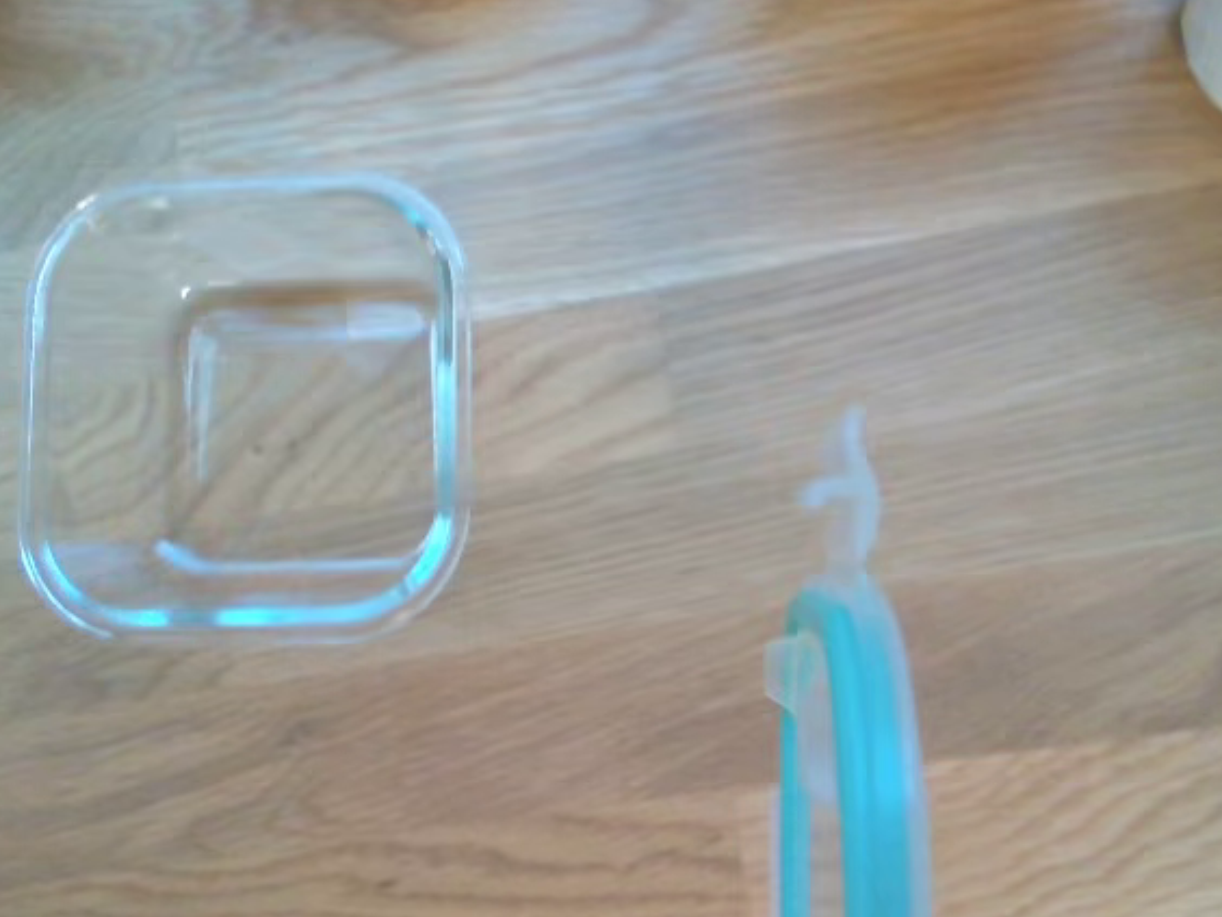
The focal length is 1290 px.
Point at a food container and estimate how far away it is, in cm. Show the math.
Position in the image: (243, 406)
Edges: (239, 181), (248, 630)
Size in the image = sqrt((248 - 239)^2 + (630 - 181)^2) = 449 px
Real size ≈ 14.8 cm
Depth = focal length * real size / size in the image = 1290 * 14.8 / 449 = 42.5 cm
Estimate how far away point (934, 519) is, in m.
0.387
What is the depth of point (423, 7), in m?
0.430
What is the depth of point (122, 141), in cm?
43.9
